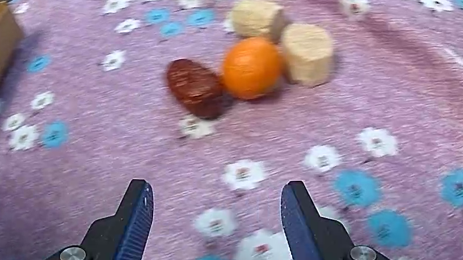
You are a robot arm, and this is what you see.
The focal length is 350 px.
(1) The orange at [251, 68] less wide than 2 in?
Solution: Yes.
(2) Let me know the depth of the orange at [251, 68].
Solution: I'd estimate 18.9 cm.
